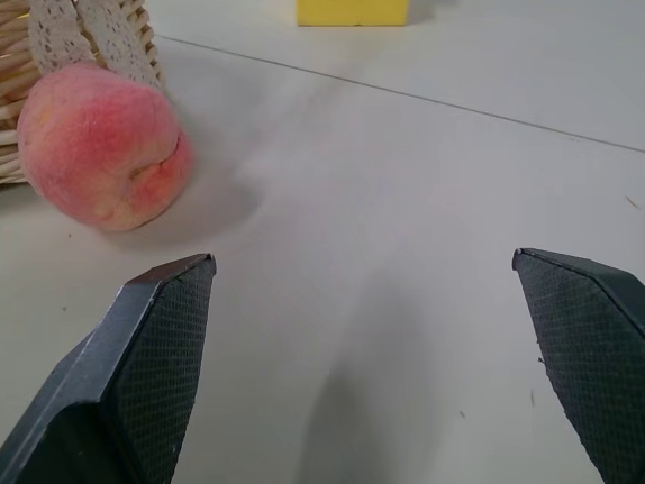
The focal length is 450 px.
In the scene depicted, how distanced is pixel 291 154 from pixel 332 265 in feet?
0.273

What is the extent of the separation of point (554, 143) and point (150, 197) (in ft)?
0.656

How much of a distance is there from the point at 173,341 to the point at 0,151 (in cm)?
16.7

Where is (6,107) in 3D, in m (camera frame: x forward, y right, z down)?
(0.180, -0.129, -0.055)

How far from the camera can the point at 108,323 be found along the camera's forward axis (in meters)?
0.066

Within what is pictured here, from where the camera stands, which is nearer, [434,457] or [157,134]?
[434,457]

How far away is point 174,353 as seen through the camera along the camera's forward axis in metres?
0.076

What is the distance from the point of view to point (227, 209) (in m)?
0.193

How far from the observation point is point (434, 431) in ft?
0.398

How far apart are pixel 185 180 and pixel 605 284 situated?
0.541 feet

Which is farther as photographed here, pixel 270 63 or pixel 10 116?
pixel 270 63

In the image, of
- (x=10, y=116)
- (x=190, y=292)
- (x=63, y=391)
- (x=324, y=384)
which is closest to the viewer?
(x=63, y=391)

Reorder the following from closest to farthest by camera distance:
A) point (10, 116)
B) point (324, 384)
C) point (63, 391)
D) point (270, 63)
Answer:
point (63, 391), point (324, 384), point (10, 116), point (270, 63)

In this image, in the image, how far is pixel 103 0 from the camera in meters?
0.204

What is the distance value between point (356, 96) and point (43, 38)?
16.5 centimetres

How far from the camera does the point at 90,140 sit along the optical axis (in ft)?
0.509

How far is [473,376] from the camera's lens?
0.436 ft

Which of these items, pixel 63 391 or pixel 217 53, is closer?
pixel 63 391

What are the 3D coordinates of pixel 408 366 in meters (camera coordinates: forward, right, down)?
(0.136, 0.027, 0.039)

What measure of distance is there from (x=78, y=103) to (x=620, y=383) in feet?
0.575

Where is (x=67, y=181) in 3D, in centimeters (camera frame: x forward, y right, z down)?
(15.9, -9.2, -2.2)

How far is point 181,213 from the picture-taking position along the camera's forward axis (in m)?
0.191

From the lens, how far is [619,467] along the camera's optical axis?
6.7 centimetres
